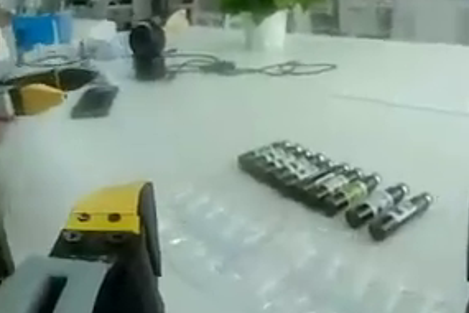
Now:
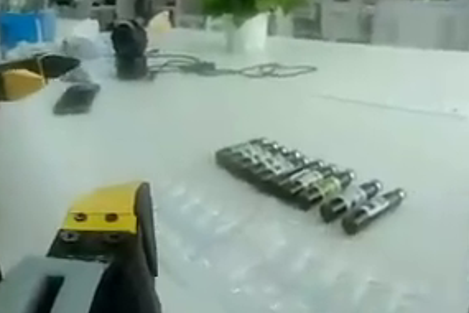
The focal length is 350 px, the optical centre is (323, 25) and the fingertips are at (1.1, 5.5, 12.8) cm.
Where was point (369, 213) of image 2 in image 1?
[396, 218]
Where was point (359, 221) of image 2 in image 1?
[387, 227]
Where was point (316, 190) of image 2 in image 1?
[342, 195]
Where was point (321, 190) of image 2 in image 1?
[347, 195]
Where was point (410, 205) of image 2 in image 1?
[438, 209]
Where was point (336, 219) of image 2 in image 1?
[363, 225]
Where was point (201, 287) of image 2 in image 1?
[225, 297]
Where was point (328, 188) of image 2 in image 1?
[354, 193]
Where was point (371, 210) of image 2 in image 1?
[398, 215]
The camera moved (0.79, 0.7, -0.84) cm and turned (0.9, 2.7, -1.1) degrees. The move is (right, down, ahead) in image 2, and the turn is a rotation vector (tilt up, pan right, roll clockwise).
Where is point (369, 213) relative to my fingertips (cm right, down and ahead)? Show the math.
In image 1: (396, 218)
Lens distortion: too large to triangulate
Depth by eye ≈ 26.0 cm
Right of the camera ≈ 3.8 cm
Down from the camera ≈ 15.7 cm
Offset = (right, down, depth) - fingertips = (3.8, 15.7, 26.0) - (1.1, 5.5, 12.8) = (2.7, 10.2, 13.2) cm
Between the fingers? no
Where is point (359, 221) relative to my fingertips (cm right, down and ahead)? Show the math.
In image 1: (387, 227)
Lens distortion: too large to triangulate
Depth by eye ≈ 25.5 cm
Right of the camera ≈ 2.9 cm
Down from the camera ≈ 16.2 cm
Offset = (right, down, depth) - fingertips = (2.9, 16.2, 25.5) - (1.1, 5.5, 12.8) = (1.8, 10.7, 12.7) cm
Between the fingers? no
